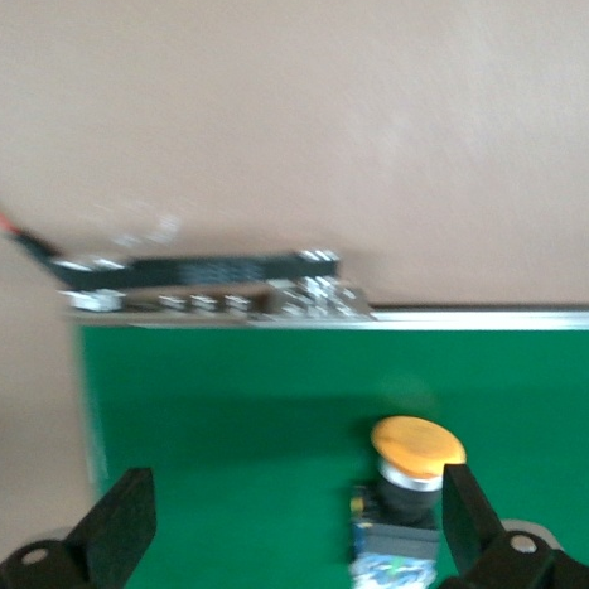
### How far is it from the fingertips to the yellow-capped button located at (410, 489)?
A. 47 millimeters
B. 218 millimeters
C. 130 millimeters
D. 78 millimeters
D.

